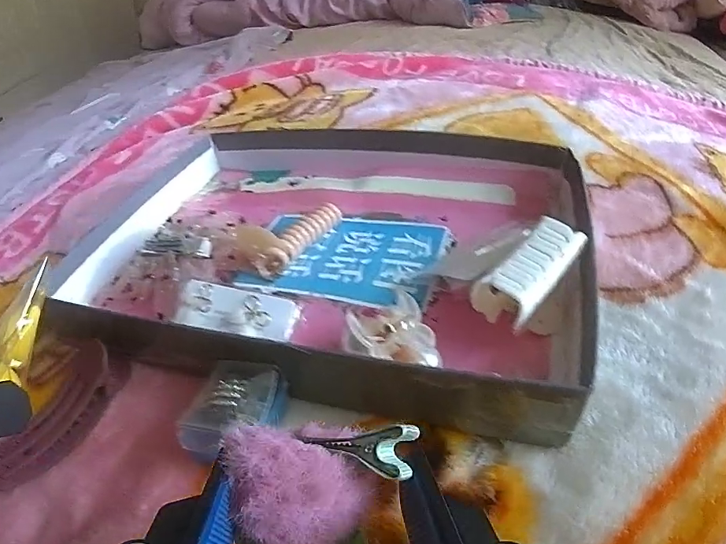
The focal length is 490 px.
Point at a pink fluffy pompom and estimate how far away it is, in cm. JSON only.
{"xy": [301, 496], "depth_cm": 10.1}
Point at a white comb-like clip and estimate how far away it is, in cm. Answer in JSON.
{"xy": [524, 279], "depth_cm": 19.9}
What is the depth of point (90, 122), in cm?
71.0
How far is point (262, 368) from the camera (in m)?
0.207
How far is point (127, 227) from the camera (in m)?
0.329
